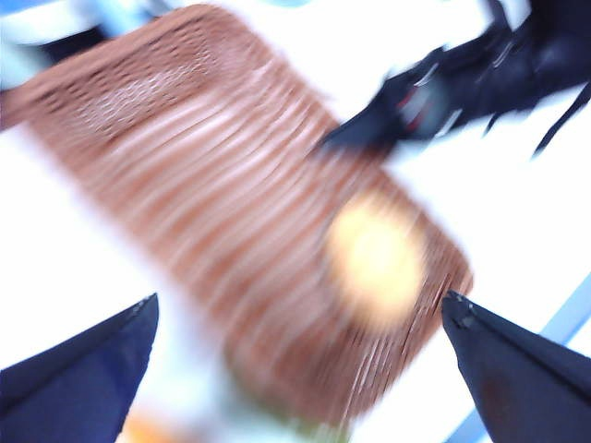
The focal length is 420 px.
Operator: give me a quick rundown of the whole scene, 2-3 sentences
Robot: A brown ribbed basket sits at an angle on a bright white surface, with a rounded yellowish item, possibly a potato, inside it. A black mechanical-looking part reaches in over the basket from the upper right, and two dark gripper fingers show at the lower corners. The view is quite blurry, with bits of green and orange near the bottom.
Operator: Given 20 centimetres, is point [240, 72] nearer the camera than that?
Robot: No
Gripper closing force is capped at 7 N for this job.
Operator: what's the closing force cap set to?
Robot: 7 N
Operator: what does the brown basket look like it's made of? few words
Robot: Probably plastic
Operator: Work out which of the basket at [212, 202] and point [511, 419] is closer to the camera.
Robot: point [511, 419]
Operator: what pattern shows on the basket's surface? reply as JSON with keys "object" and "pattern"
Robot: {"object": "basket", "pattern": "parallel ribs or slats"}
